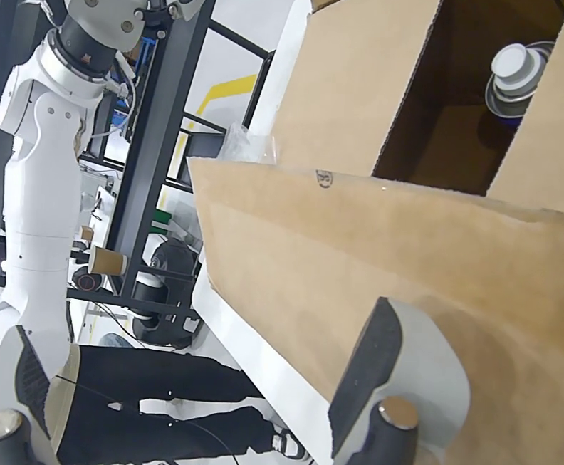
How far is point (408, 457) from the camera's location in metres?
0.070

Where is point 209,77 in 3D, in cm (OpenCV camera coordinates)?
(-51.2, -106.9, 254.8)

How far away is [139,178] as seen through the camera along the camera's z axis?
2.747ft

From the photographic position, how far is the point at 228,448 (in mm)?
959

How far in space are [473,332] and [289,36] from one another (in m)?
0.666

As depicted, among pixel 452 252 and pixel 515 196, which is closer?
pixel 452 252

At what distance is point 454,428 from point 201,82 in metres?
2.882

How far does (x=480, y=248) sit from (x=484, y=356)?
2.9 centimetres

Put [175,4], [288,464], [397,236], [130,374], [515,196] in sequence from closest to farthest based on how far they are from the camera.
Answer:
[397,236]
[515,196]
[175,4]
[130,374]
[288,464]

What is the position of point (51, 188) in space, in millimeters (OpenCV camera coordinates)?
(-277, -54, 384)

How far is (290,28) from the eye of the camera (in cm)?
66.1

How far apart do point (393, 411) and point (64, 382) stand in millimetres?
867

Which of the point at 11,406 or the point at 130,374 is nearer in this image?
the point at 11,406

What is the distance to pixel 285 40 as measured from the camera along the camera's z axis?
66.5 centimetres

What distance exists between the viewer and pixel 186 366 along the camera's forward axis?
0.955m

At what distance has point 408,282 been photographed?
113mm

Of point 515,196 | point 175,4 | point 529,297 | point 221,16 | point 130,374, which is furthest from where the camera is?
point 221,16

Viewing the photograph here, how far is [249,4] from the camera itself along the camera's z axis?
7.984 ft

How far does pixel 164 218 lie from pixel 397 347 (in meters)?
2.086

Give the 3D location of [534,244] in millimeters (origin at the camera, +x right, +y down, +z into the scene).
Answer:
(55, 3, 85)

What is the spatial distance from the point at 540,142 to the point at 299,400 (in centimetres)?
32.8

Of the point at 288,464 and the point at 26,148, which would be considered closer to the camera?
the point at 26,148

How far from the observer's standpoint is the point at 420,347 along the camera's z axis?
0.087 meters
